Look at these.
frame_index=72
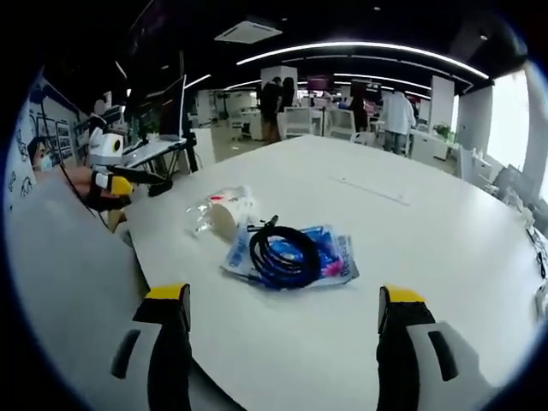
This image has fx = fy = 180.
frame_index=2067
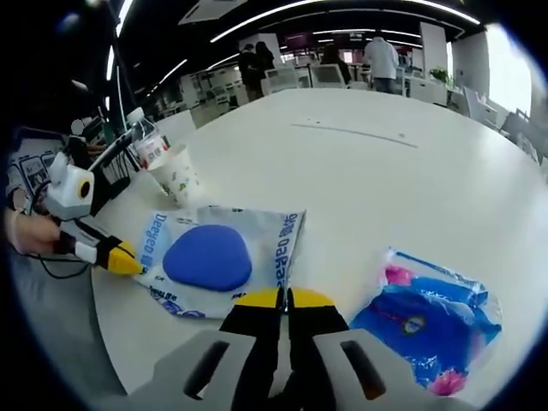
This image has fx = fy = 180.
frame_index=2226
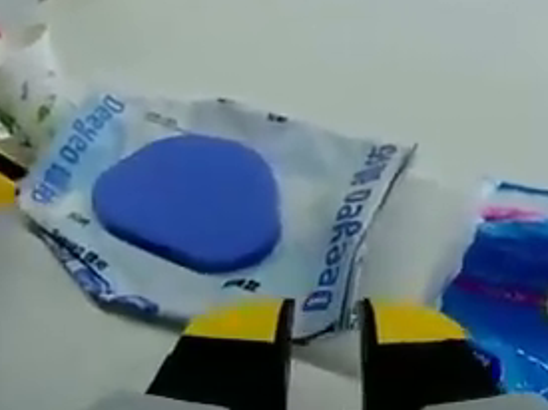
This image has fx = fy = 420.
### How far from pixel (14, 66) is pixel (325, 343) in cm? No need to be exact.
~23 cm

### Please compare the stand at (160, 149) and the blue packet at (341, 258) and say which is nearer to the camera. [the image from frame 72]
The blue packet

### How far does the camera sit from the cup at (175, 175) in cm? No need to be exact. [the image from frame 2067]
~22 cm

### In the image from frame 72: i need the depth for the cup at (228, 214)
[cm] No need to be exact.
~33 cm

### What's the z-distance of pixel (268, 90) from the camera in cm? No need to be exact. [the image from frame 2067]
~246 cm

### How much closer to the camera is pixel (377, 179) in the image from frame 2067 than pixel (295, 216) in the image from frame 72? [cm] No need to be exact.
19 cm

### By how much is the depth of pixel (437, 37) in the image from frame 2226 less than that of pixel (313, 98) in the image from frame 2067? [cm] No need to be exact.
34 cm

